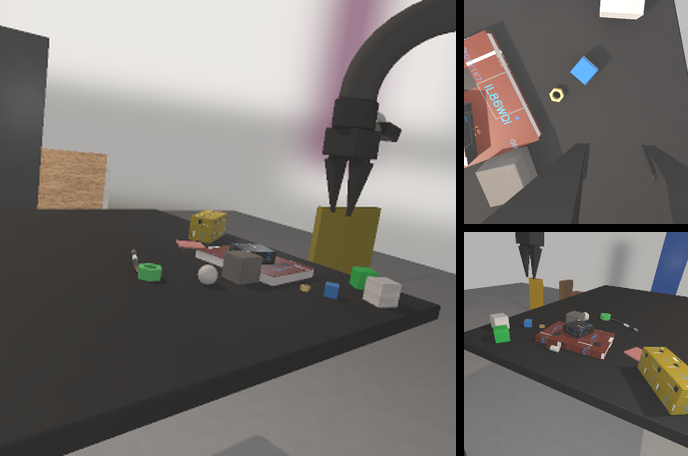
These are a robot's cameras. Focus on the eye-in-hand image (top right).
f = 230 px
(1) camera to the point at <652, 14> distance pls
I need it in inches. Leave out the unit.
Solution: 10.4
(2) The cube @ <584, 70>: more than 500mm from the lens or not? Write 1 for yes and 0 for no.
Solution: 0
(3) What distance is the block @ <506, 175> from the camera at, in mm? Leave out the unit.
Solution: 282
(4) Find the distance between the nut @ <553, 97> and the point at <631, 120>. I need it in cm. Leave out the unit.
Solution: 10.8
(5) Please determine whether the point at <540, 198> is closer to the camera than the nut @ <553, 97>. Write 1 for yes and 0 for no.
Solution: 1
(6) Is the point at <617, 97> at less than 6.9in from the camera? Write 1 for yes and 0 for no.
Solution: 0
